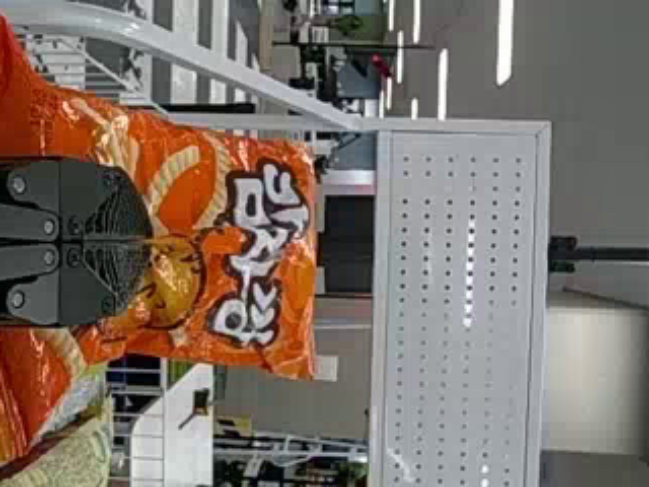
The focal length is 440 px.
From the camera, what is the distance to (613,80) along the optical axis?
8.366 feet

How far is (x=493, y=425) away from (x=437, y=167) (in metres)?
0.300

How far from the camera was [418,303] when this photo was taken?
0.506 metres

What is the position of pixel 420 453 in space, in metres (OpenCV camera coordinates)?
(0.110, 0.242, 0.512)

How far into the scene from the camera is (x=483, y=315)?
506 mm

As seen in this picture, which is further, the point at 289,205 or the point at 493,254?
the point at 493,254

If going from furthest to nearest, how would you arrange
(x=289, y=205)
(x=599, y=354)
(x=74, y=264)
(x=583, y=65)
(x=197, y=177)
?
1. (x=583, y=65)
2. (x=599, y=354)
3. (x=289, y=205)
4. (x=197, y=177)
5. (x=74, y=264)

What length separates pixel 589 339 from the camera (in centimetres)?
225.1

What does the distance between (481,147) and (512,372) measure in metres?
0.255

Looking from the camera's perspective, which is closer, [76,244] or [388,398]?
[76,244]

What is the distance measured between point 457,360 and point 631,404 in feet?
7.536

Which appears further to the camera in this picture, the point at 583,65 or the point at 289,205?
the point at 583,65

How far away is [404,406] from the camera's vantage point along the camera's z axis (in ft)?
1.670

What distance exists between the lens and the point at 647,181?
224.0 cm

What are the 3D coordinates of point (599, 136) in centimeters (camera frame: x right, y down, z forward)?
(158.0, -61.6, 261.1)

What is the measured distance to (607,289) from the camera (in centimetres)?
255.2

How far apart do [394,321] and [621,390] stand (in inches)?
90.96

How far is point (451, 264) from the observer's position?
19.83 inches

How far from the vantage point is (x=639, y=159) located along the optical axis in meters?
2.294

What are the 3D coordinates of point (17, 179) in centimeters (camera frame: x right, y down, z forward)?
(-8.6, -1.8, 11.7)

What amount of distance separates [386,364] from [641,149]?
2.424 meters

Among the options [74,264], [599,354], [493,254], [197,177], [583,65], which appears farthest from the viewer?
[583,65]

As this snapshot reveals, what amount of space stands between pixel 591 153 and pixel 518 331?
261.6cm
